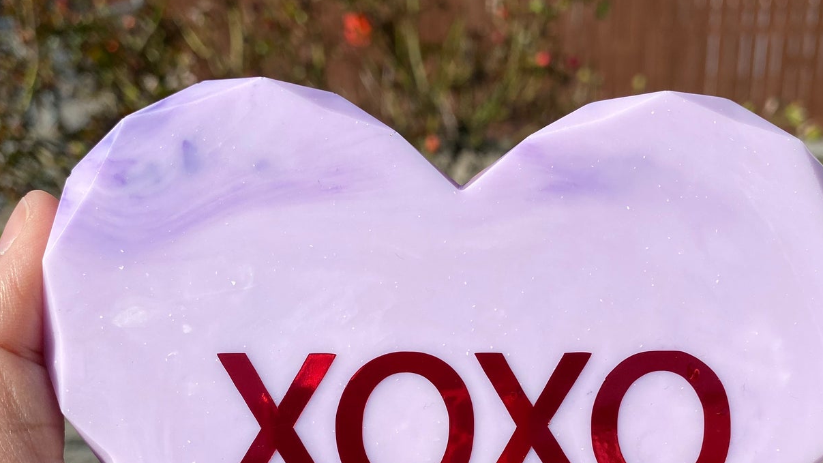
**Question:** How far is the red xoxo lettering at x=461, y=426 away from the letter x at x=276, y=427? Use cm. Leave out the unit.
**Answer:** 3

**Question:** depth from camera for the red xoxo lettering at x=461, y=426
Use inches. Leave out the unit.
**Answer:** 9

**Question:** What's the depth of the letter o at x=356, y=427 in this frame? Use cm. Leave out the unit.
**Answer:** 22

